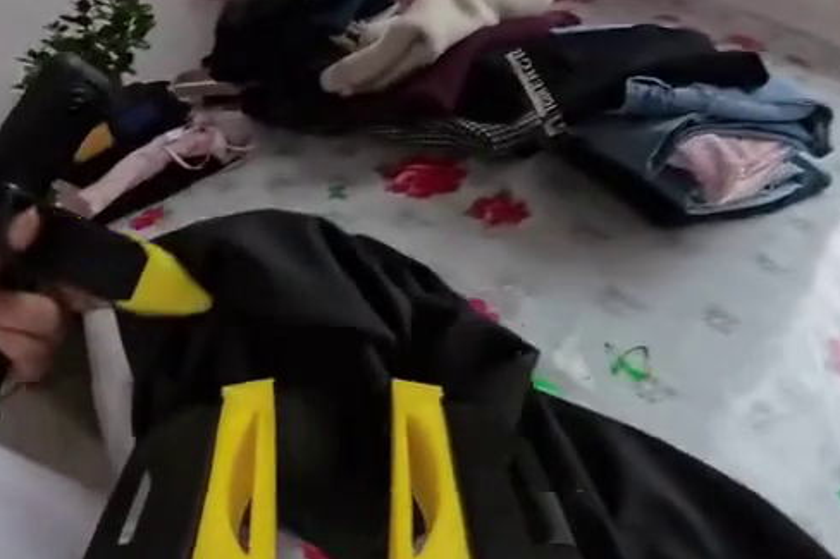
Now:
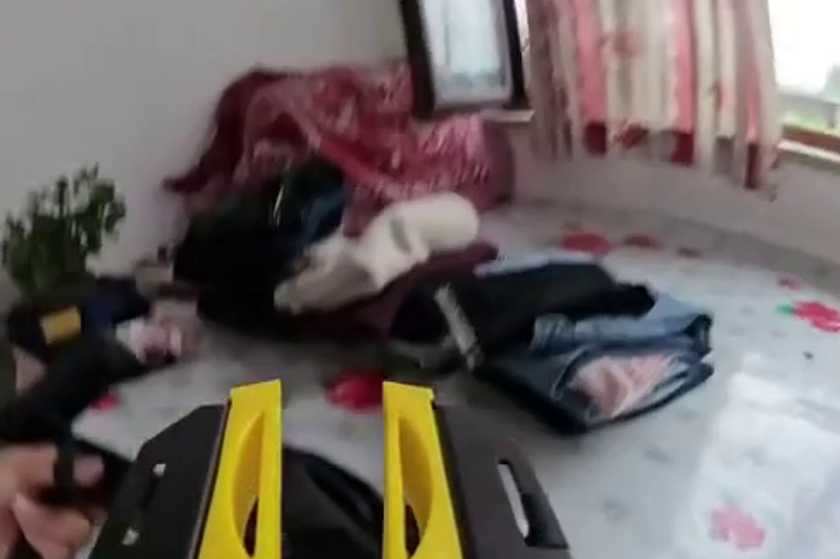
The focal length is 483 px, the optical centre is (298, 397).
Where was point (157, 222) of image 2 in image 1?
[197, 31]
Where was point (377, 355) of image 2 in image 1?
[443, 133]
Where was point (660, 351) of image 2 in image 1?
[773, 138]
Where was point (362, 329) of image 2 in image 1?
[423, 104]
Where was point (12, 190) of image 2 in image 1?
[35, 26]
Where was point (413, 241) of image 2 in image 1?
[478, 3]
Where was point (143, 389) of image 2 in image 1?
[188, 199]
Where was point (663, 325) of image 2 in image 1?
[777, 108]
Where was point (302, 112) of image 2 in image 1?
out of view
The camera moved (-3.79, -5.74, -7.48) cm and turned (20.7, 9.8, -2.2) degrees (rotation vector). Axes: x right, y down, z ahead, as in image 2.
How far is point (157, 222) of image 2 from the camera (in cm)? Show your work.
In image 1: (197, 31)
Lens distortion: too large to triangulate
Estimated depth ≈ 177.2 cm
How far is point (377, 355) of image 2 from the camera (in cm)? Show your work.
In image 1: (443, 133)
Lens distortion: too large to triangulate
Estimated depth ≈ 92.9 cm
